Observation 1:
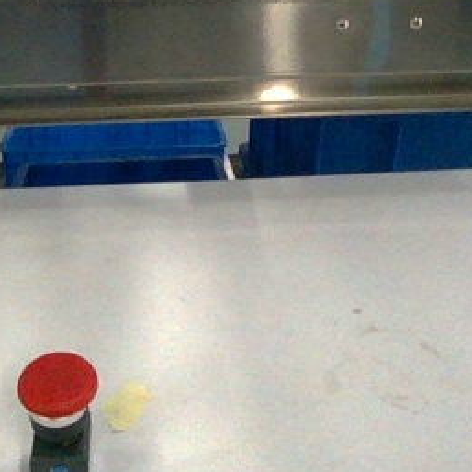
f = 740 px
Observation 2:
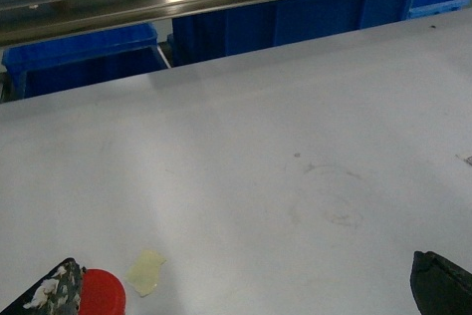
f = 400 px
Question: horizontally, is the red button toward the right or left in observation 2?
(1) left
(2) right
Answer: (1) left

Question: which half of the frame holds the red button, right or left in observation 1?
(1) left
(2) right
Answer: (1) left

